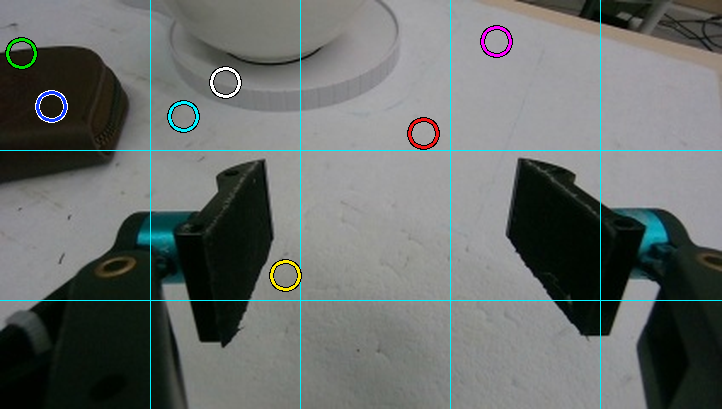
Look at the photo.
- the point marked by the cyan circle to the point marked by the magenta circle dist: 9.5 inches
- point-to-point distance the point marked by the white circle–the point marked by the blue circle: 3.4 inches
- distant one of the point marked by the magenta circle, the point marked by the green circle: the point marked by the magenta circle
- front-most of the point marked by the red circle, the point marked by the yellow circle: the point marked by the yellow circle
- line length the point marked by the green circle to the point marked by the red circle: 9.3 inches
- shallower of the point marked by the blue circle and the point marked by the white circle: the point marked by the blue circle
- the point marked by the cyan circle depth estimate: 8.9 inches
